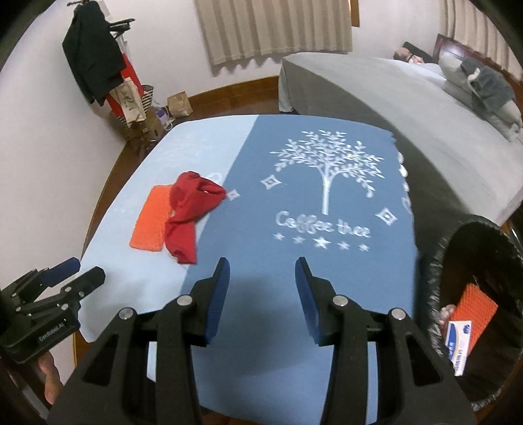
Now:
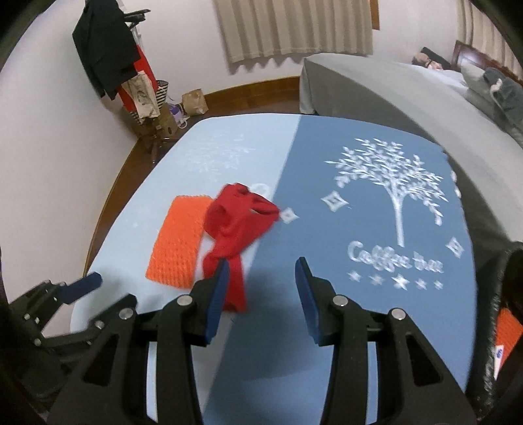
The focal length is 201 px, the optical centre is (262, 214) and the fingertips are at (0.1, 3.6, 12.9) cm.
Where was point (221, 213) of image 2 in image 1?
[178, 192]
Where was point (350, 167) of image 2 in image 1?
[290, 155]
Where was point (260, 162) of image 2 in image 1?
[218, 156]
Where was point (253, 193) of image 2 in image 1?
[202, 178]
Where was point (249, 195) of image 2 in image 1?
[198, 178]
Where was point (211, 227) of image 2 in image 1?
[172, 203]
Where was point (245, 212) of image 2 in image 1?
[194, 190]
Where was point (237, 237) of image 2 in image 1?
[188, 207]
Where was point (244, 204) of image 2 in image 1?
[193, 185]
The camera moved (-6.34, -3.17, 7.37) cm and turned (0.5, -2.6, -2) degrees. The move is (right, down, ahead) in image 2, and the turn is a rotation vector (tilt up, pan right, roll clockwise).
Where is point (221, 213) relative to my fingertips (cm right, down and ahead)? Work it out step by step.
Same point in image 1: (178, 192)
Lens distortion: too large to triangulate
Depth by eye ≈ 18.8 cm
Right of the camera = (x - centre x) * depth / focal length = (221 - 262) * 18.8 / 201 = -3.8 cm
Down from the camera = (y - centre y) * depth / focal length = (213 - 214) * 18.8 / 201 = -0.1 cm
From the fingertips = (right, down, depth) - fingertips = (-3.8, -0.1, 18.8) - (0.1, 3.6, 12.9) = (-3.9, -3.7, 5.9) cm
Is that point where the fingertips would close? no
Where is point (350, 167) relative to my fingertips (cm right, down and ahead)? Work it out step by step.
Same point in image 1: (290, 155)
Lens distortion: too large to triangulate
Depth by eye ≈ 28.0 cm
Right of the camera ≈ 13.4 cm
Down from the camera ≈ -7.3 cm
From the fingertips = (right, down, depth) - fingertips = (13.4, -7.3, 28.0) - (0.1, 3.6, 12.9) = (13.3, -10.9, 15.1) cm
Is that point where the fingertips would close? no
